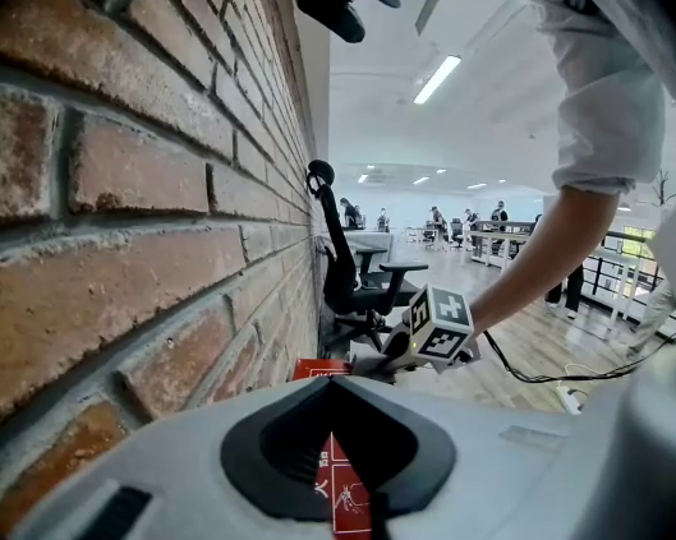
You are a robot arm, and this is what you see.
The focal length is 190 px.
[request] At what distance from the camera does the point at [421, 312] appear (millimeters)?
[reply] 257 mm
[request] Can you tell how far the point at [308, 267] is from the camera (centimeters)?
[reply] 89.0 cm
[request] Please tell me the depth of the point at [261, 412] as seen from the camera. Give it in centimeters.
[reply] 5.9 cm
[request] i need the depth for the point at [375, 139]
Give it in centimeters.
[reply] 337.8 cm
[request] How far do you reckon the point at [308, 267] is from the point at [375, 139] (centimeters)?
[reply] 364.1 cm
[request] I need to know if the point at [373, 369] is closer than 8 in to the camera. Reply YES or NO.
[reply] NO
